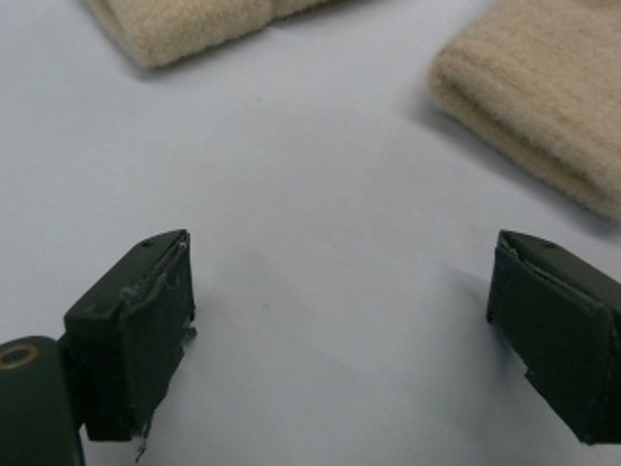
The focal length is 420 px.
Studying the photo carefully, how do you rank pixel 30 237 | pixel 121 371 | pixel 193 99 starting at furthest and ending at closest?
1. pixel 193 99
2. pixel 30 237
3. pixel 121 371

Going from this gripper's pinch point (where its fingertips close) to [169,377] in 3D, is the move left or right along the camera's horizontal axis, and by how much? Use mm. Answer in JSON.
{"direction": "left", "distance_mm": 34}

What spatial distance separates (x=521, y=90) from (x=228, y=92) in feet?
0.30

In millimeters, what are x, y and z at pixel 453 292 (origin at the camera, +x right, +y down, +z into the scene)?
(38, 16, 112)

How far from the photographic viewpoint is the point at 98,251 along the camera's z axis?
0.12 m

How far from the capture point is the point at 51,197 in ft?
0.40

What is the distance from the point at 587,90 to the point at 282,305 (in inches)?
4.06

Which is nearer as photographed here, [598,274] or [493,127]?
[598,274]

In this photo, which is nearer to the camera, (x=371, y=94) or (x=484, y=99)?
(x=484, y=99)

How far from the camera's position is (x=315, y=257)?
0.379ft

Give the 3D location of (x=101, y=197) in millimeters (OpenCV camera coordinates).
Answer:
(-61, -11, 123)

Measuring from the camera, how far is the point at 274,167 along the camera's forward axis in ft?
0.42

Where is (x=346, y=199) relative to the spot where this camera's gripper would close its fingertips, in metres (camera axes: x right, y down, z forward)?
(0.003, -0.016, 0.012)

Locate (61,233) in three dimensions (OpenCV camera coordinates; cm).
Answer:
(-7.0, 0.0, 11.7)

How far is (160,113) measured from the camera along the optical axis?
0.454 feet

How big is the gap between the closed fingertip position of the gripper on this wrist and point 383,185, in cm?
2.9

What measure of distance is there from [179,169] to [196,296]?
0.136ft

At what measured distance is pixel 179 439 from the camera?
9.3 centimetres

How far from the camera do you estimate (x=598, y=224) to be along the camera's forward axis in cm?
12.2

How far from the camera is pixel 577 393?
67 millimetres

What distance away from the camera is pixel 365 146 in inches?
5.28

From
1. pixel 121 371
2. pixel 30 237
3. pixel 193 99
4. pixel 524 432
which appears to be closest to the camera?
pixel 121 371

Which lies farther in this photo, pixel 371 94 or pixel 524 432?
pixel 371 94

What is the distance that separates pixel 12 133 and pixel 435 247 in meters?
0.14

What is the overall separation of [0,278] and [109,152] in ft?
0.15

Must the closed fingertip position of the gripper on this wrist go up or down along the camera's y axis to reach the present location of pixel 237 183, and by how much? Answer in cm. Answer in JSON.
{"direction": "up", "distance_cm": 2.1}
